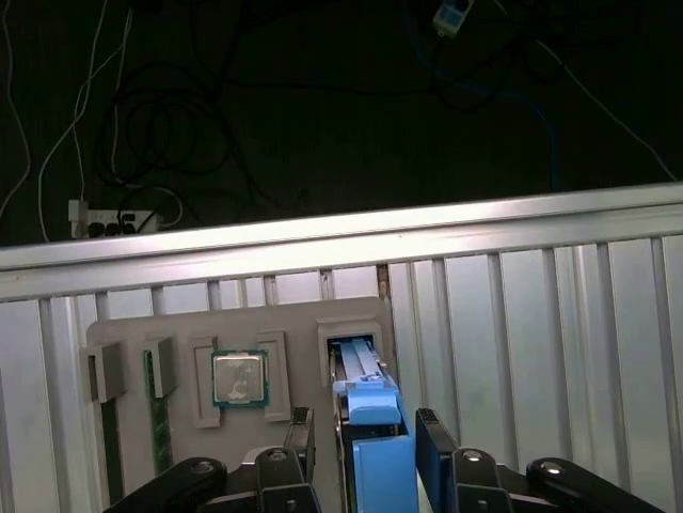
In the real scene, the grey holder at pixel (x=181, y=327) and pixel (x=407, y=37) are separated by 110 centimetres, point to point.
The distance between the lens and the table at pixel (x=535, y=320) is 30 centimetres.
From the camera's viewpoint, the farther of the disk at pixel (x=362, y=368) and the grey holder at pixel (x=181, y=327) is the grey holder.
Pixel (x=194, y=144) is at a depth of 113 centimetres.
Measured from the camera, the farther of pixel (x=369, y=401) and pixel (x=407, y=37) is pixel (x=407, y=37).
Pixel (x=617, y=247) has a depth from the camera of 30 centimetres.
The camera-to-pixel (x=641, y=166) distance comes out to 115 centimetres.
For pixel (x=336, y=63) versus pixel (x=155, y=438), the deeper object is pixel (x=336, y=63).
